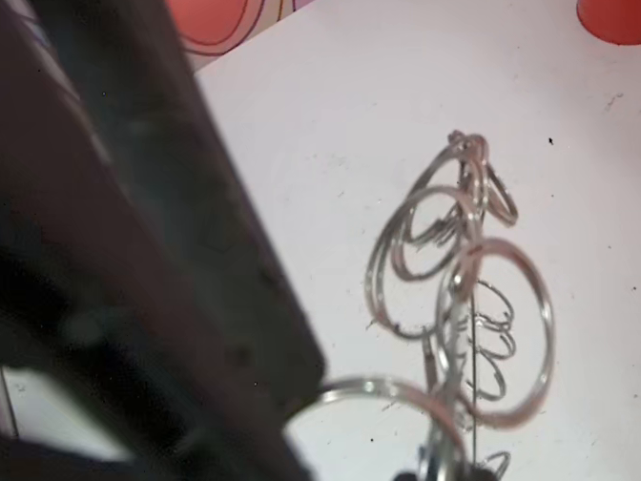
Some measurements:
Give me the depth of the surface at 624,313. Report lengths in centimetres.
=> Approx. 41.3 centimetres
Find the depth of the surface at 591,69. Report lengths in centimetres.
=> Approx. 51.7 centimetres
What's the z-distance of the surface at 326,41 from the camera in centimetres?
=> Approx. 62.4 centimetres
In terms of distance from the camera, by what margin does the surface at 588,70 exceed the surface at 635,384 in centimetres?
=> Approx. 12.8 centimetres
Tell me how far into the scene the surface at 315,2 sits, measured from the camera. Report lengths in centimetres.
=> Approx. 66.0 centimetres
